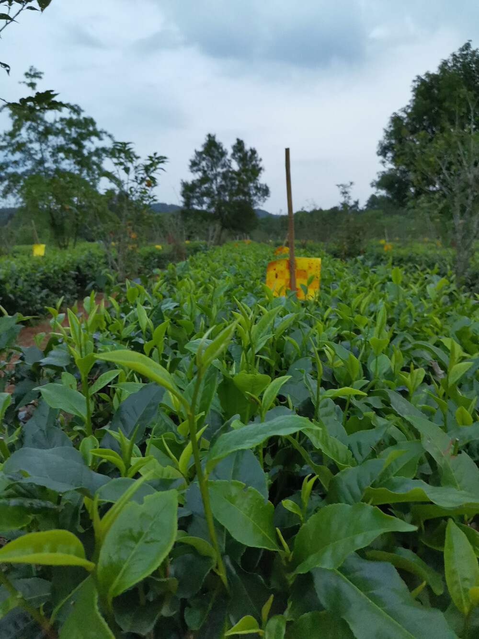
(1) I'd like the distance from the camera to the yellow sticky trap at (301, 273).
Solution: 2.36 meters.
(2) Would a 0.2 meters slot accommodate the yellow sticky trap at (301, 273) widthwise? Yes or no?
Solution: No.
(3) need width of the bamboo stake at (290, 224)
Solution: 0.02 meters.
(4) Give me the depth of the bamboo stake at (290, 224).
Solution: 2.25 meters.
